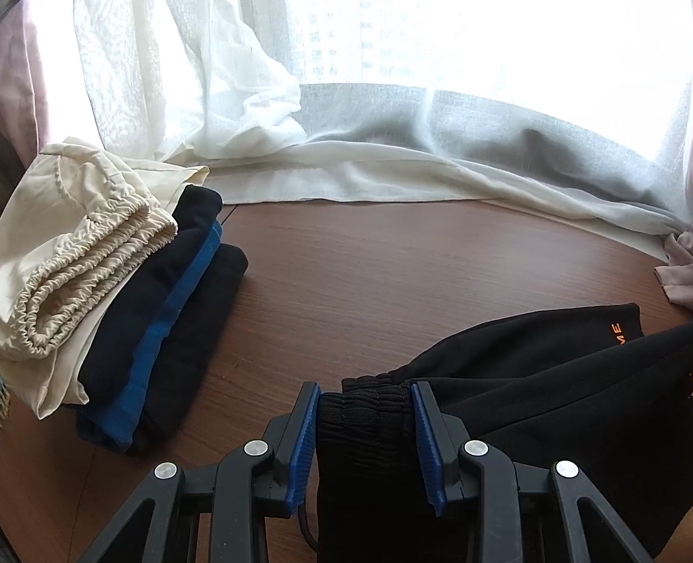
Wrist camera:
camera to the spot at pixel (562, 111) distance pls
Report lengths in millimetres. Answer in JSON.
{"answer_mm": 305}
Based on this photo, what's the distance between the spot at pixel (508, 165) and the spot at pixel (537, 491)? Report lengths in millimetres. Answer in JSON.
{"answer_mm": 429}
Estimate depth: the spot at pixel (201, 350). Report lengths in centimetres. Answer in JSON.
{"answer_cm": 21.9}
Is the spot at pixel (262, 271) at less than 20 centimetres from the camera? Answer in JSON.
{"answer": false}
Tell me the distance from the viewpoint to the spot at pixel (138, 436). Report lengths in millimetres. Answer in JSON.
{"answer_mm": 159}
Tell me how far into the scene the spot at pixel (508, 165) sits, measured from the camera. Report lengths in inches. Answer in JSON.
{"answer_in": 14.8}
